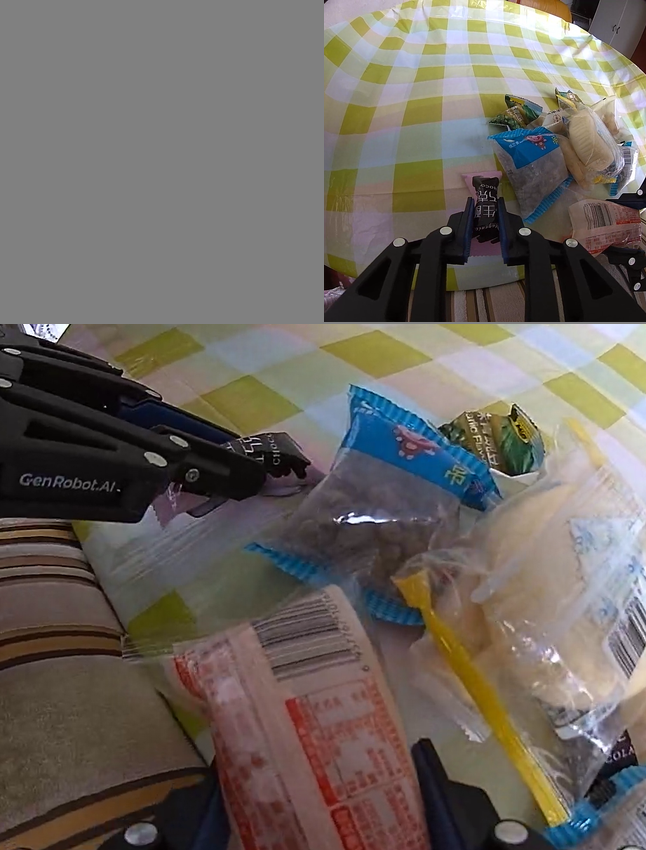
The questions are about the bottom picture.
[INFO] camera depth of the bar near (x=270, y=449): 0.18 metres
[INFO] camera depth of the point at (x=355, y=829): 0.08 metres
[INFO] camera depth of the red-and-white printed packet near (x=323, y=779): 0.09 metres
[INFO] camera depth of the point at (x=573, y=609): 0.09 metres
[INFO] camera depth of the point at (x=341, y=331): 0.29 metres
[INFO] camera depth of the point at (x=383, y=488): 0.15 metres
